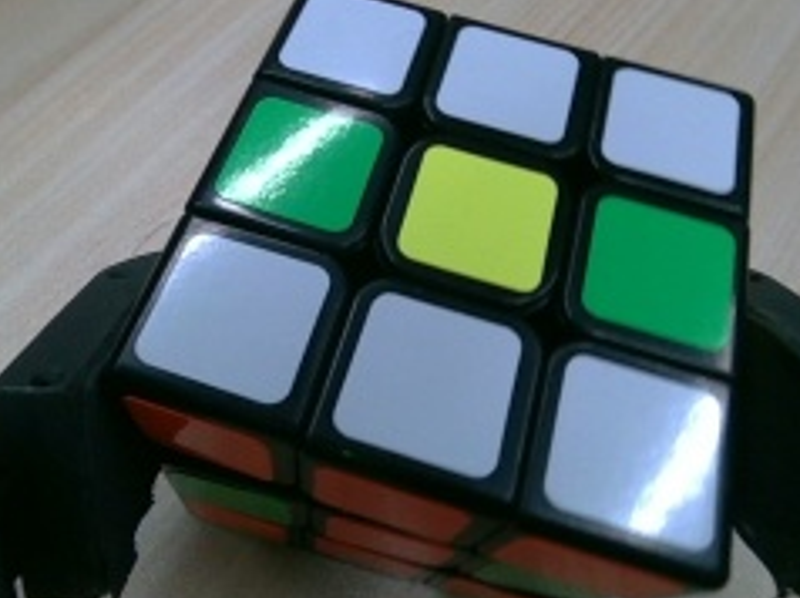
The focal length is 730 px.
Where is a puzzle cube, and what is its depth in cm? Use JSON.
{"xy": [425, 357], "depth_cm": 6.1}
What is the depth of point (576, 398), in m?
0.061
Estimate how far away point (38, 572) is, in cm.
6.7
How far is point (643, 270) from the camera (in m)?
0.066
